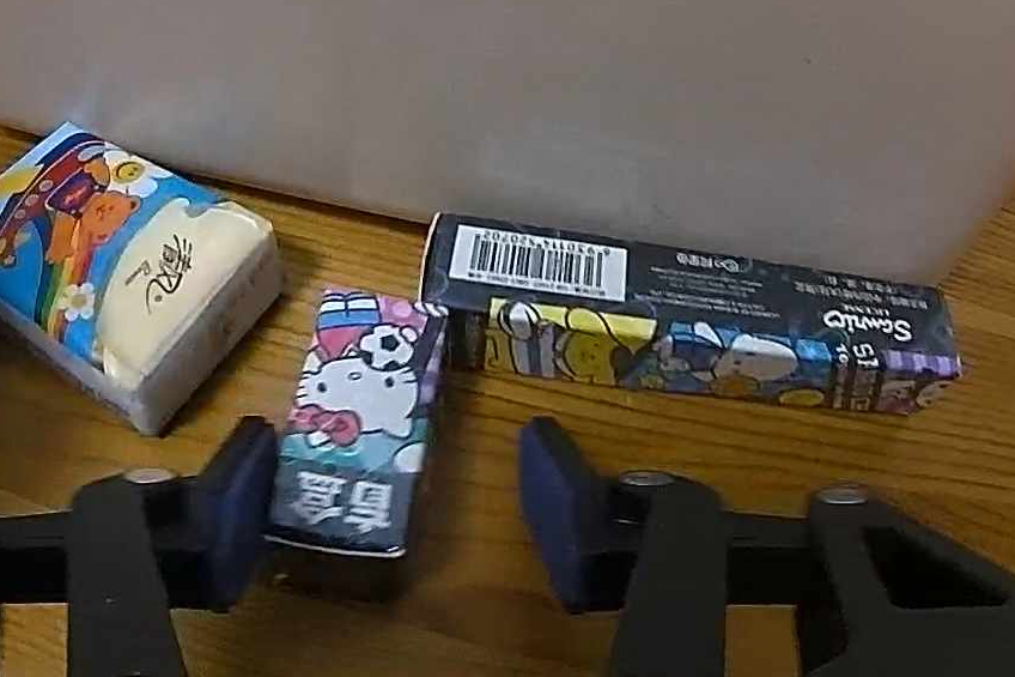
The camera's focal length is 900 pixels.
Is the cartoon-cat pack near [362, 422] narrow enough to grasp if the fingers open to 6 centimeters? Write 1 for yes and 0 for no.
1

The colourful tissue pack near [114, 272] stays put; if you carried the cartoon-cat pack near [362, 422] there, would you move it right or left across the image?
Left.

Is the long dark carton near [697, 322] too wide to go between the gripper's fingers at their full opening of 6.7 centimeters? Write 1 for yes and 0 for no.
0

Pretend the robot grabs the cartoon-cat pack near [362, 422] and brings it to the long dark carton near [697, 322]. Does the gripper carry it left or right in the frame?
Right.

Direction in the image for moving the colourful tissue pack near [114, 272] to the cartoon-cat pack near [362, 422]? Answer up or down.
Down.

